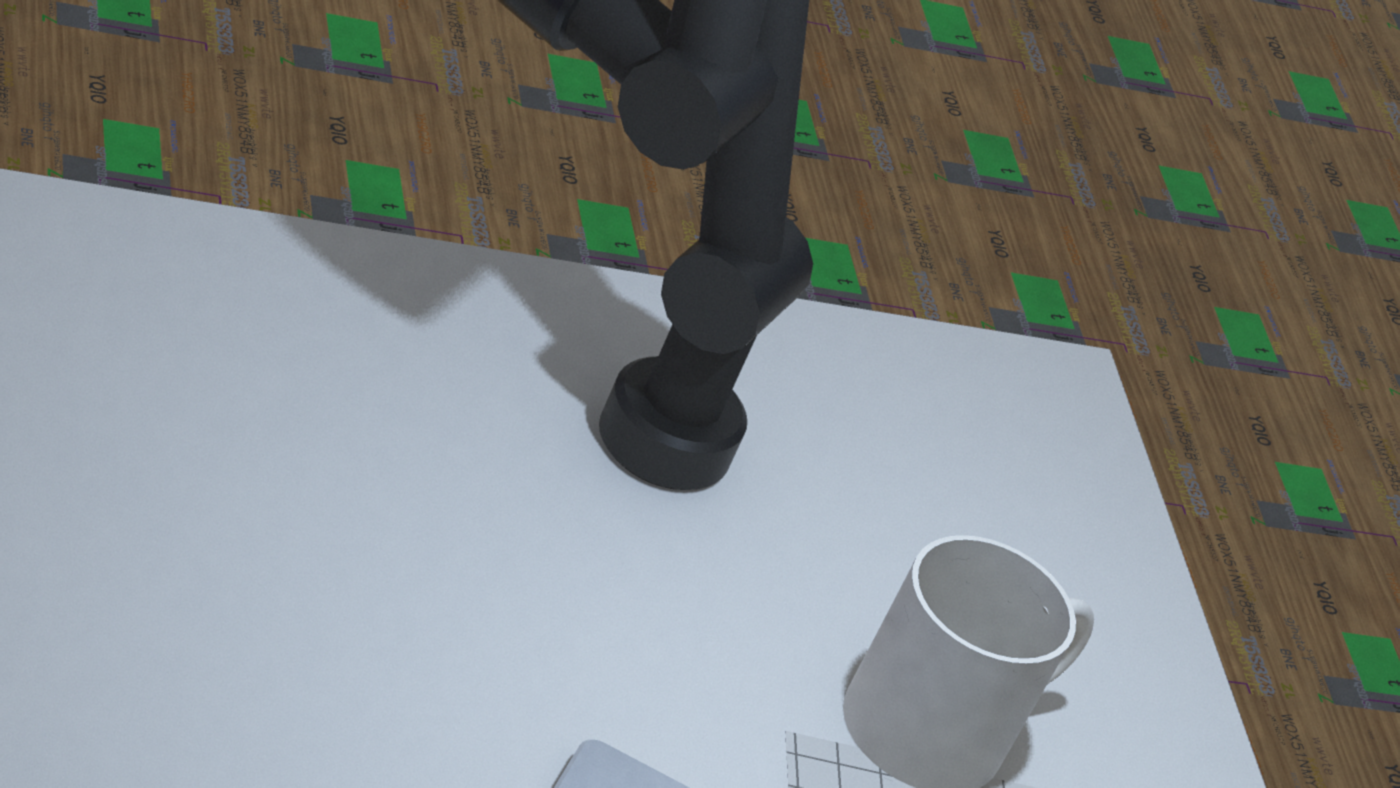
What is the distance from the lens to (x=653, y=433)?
186.1cm

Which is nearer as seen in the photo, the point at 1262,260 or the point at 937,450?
the point at 937,450

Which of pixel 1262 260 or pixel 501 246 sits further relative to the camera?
pixel 1262 260

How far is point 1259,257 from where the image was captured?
3.690 m

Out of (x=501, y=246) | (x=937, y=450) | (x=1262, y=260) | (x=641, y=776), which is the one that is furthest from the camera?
(x=1262, y=260)

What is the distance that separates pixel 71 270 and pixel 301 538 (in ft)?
0.685

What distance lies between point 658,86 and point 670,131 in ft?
0.076

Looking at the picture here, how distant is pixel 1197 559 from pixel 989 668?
158.5 cm

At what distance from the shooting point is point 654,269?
3.327m

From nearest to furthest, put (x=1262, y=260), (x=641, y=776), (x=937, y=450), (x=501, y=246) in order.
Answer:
(x=641, y=776) → (x=937, y=450) → (x=501, y=246) → (x=1262, y=260)

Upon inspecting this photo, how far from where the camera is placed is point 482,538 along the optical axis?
5.926 feet

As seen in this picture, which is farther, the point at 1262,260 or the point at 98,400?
the point at 1262,260

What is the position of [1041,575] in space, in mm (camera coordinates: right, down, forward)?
(170, 91, 1781)

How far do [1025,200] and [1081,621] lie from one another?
1854 mm

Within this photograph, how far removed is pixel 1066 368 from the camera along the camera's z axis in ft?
6.841

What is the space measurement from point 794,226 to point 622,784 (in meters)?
0.321

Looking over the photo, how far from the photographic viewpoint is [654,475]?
6.147ft

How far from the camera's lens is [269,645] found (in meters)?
1.700

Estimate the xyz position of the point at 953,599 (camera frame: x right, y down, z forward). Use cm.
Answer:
(12.8, 10.4, 180.7)

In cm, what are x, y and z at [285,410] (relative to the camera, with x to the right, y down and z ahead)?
(-21.2, 0.8, 182.8)

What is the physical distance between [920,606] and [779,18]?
0.294 metres

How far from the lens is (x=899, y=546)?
1913 mm

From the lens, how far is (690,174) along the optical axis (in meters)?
3.460
